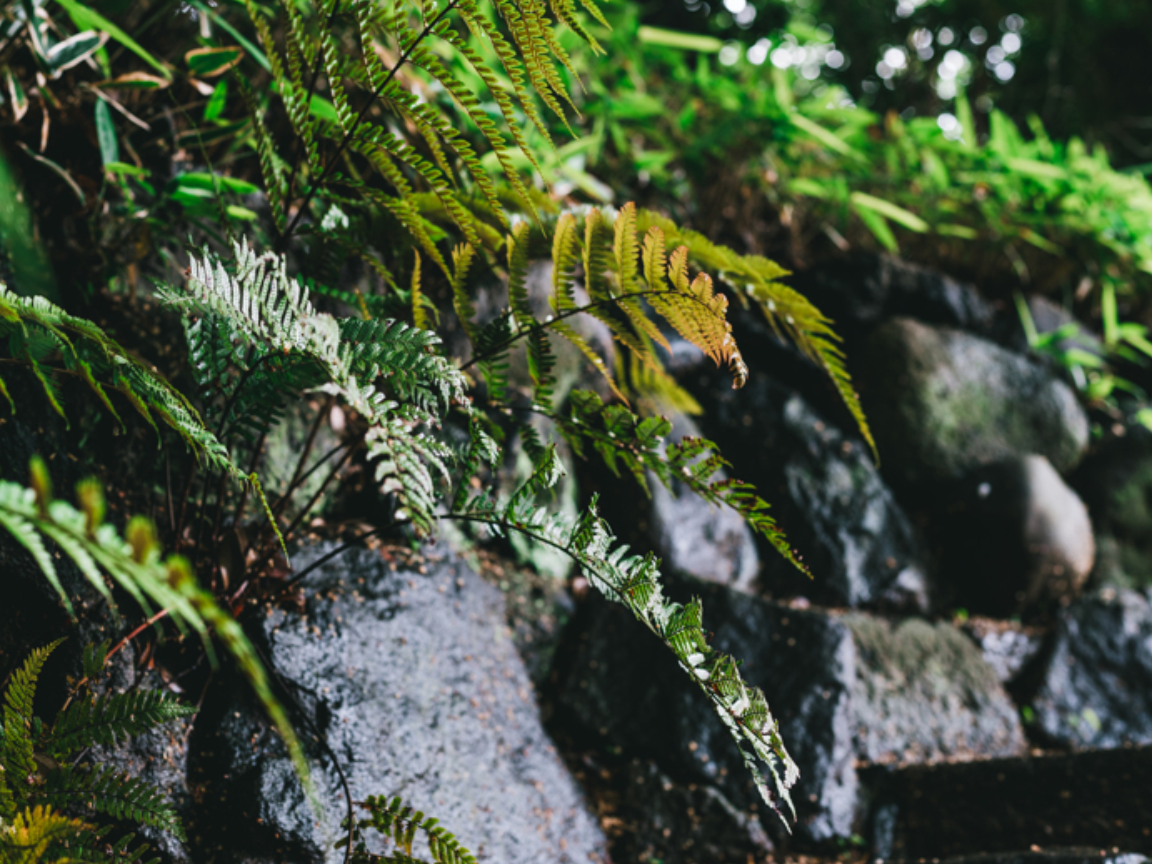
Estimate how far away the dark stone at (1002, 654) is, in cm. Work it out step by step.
Edge pixels: (961, 628), (1044, 628)
Real size ≈ 28.7 cm
Size in the image = 1044 − 961 = 83 px
Focal length ≈ 930 px
Depth = focal length × real size ÷ size in the image = 930 × 28.7 ÷ 83 = 321.6 cm
